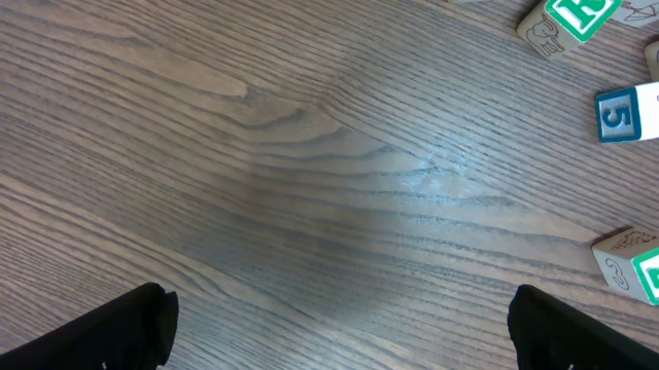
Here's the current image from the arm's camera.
Relative to my gripper, is the blue-bordered cube at (x=625, y=107) on the left or the right? Tell me briefly. That's right.
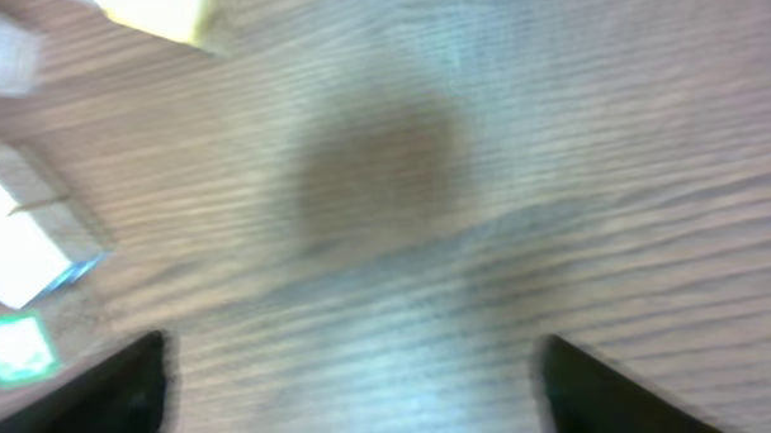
Relative to my gripper, is the green block on the left or the right? Tell me briefly. That's left.
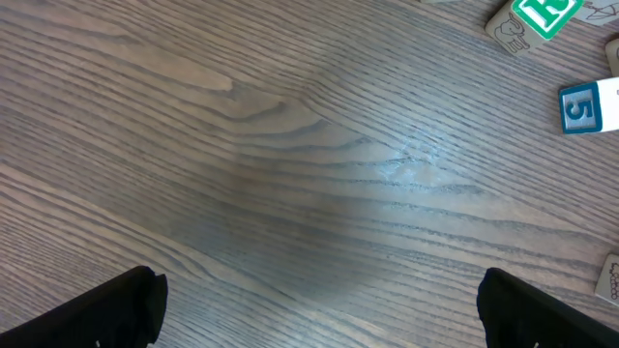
Relative to my gripper, is the tan block at (x=513, y=33) on the left or the right? Tell me briefly. That's right.
